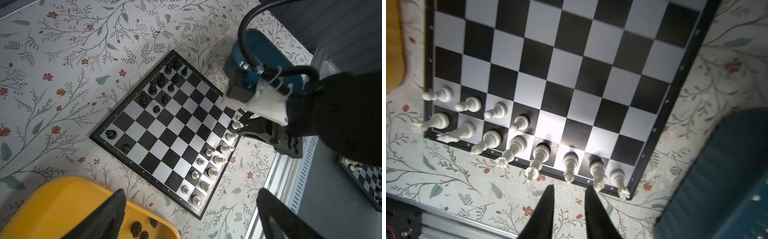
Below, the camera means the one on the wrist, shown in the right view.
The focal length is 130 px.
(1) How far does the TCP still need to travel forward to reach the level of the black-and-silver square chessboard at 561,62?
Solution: 89 mm
